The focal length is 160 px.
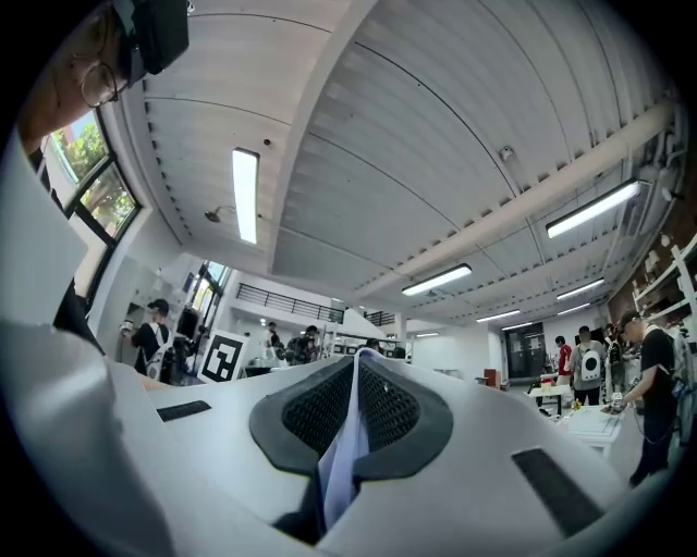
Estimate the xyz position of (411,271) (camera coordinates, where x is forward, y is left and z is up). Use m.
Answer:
(2.384, -0.804, 0.109)

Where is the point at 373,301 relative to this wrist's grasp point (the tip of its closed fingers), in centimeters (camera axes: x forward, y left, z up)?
(395.1, -39.9, -52.8)

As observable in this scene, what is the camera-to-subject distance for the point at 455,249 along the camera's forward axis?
1774mm

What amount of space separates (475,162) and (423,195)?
0.555m

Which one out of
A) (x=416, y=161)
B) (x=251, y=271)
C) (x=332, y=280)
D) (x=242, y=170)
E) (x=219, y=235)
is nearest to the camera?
(x=242, y=170)

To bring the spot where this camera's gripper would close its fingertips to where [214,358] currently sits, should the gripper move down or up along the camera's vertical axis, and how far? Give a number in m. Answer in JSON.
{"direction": "down", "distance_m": 0.034}

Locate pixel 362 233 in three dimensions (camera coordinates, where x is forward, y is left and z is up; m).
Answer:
(2.031, -0.061, 0.576)

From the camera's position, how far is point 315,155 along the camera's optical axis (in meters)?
1.158

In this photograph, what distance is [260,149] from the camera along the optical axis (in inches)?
42.66

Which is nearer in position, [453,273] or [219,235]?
[453,273]

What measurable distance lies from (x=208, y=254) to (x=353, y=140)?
10.642 feet

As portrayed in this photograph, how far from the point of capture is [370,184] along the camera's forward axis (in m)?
1.390

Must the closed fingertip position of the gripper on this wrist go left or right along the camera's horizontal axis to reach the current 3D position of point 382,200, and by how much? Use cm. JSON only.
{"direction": "right", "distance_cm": 26.2}

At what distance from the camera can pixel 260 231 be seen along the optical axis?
2.133 metres

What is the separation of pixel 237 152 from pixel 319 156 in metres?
0.640

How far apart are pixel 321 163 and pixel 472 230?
1.703 meters

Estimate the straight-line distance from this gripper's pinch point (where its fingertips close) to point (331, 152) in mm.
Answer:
1511

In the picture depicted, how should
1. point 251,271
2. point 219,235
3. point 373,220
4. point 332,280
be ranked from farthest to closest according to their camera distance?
point 332,280 → point 251,271 → point 219,235 → point 373,220

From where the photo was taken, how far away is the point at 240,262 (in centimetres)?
272.1

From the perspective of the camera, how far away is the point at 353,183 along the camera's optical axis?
4.578 ft

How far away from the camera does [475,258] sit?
7.126 feet

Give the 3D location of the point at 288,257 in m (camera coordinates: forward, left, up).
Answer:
(2.742, 1.218, 0.378)

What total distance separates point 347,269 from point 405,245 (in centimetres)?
118.2

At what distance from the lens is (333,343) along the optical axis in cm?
267.9

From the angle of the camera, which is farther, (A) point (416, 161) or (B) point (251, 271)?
(B) point (251, 271)

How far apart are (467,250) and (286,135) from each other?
247.6cm

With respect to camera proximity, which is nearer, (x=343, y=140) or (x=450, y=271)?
(x=343, y=140)
